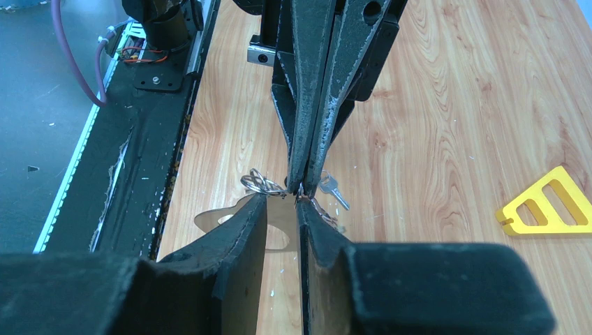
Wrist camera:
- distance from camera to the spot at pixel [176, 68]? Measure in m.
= 0.459
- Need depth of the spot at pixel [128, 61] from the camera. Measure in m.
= 0.465
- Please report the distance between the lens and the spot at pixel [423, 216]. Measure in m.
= 0.389
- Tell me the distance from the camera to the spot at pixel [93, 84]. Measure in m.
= 0.443
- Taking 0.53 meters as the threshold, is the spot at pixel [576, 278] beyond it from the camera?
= no
